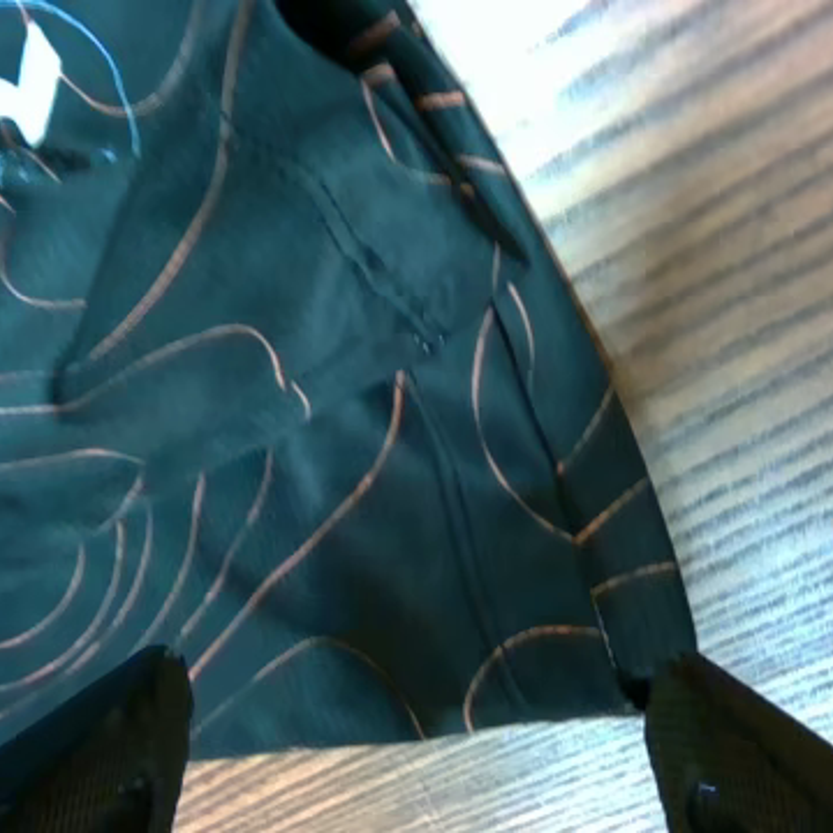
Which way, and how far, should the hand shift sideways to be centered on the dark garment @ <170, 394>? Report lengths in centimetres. 4.7 cm to the left.
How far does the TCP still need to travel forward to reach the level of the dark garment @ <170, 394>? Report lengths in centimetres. Approximately 5.9 cm.
